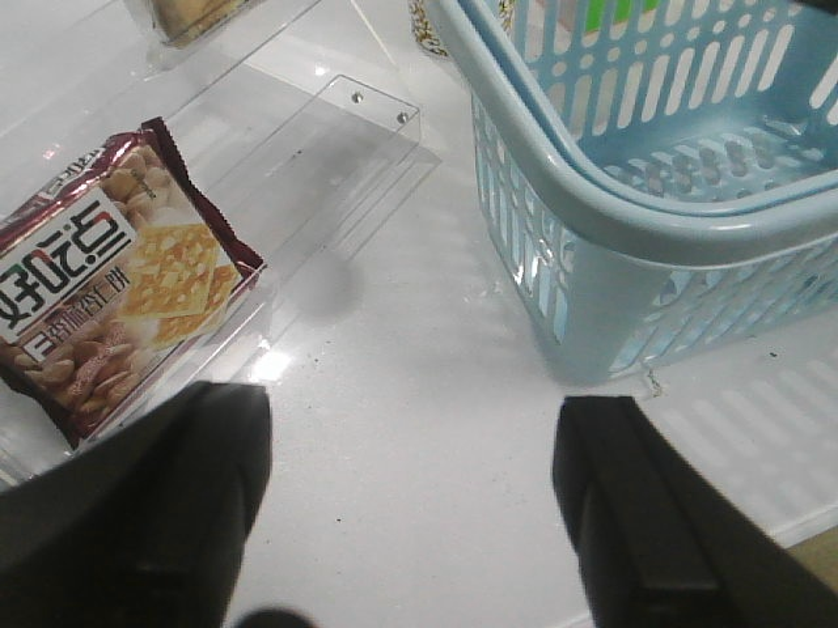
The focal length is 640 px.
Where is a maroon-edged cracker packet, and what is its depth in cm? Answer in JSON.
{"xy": [123, 264], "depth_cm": 33.9}
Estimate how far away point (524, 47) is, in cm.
38.6
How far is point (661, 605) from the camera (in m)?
0.070
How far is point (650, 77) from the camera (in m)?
0.435
